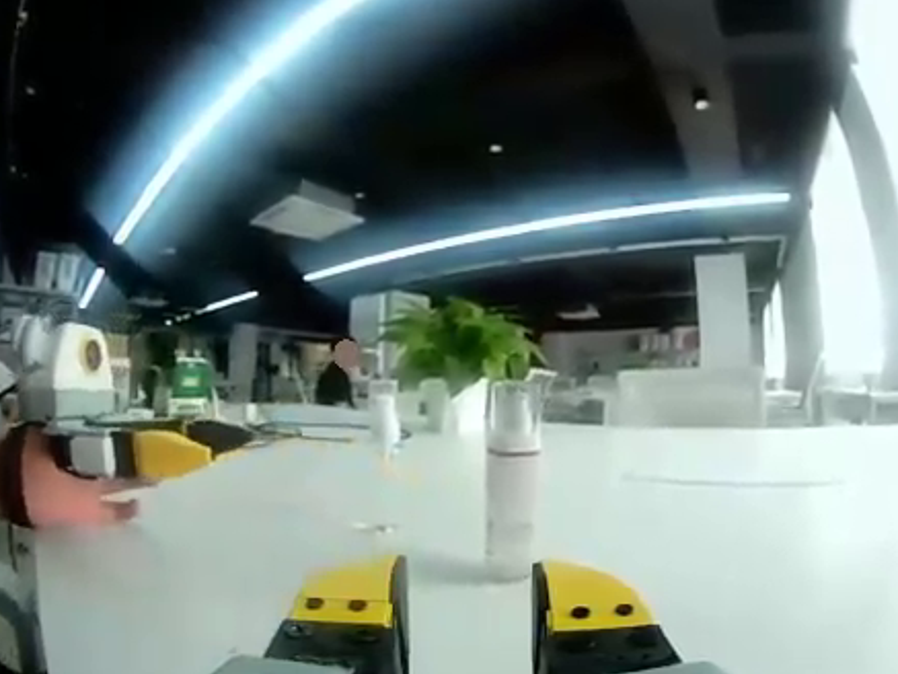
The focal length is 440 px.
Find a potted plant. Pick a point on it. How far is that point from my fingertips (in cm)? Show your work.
Where the fingertips would meet: pixel (520, 533), depth ≈ 12.8 cm
Potted plant: pixel (459, 346), depth ≈ 94.9 cm
Forward = object depth − fingertip depth = 94.9 − 12.8 = 82.1 cm
Right of the fingertips ≈ -6.5 cm
Down from the fingertips ≈ -7.5 cm
Distance = √(forward² + right² + down²) = √(82.1² + (-6.5)² + (-7.5)²) = 82.7 cm
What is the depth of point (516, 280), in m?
5.54
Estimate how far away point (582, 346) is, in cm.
532.5
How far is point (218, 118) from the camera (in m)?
2.12
